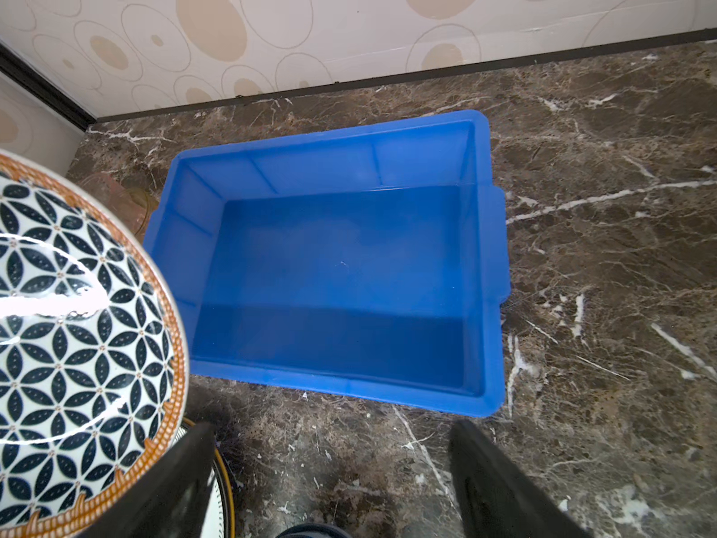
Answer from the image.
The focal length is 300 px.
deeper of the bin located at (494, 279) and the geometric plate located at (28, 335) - The bin
